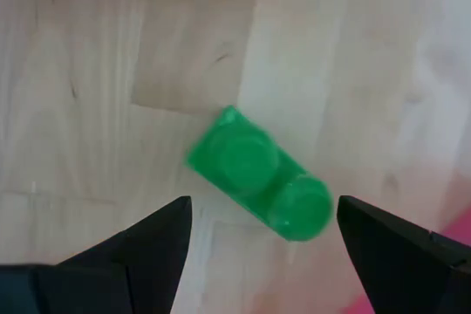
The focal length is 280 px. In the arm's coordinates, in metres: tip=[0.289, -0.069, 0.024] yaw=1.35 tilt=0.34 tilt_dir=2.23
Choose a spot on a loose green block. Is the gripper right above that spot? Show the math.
Loose green block: at (257, 188)
Going straight down, the gripper lands at: (264, 205)
Gap right in the image ~ -0.003 m
Gap up in the image ~ 0.007 m
Image right, in the arm's axes = (cos(yaw), sin(yaw)) = (cos(1.35), sin(1.35)) = (0.219, 0.976)
Image up, in the arm's axes = (-sin(yaw), cos(yaw)) = (-0.976, 0.219)
Move = gap right * image right + gap up * image up = -0.003 * (0.219, 0.976) + 0.007 * (-0.976, 0.219) = (-0.007, -0.001) m
Goal = tip + move = (0.289, -0.069) + (-0.007, -0.001) = (0.282, -0.070) m
Length of the move = sqrt((-0.007)**2 + (-0.001)**2) = 0.007 m
Lined up (within 0.02 m)? 0.007 < 0.02, so yes
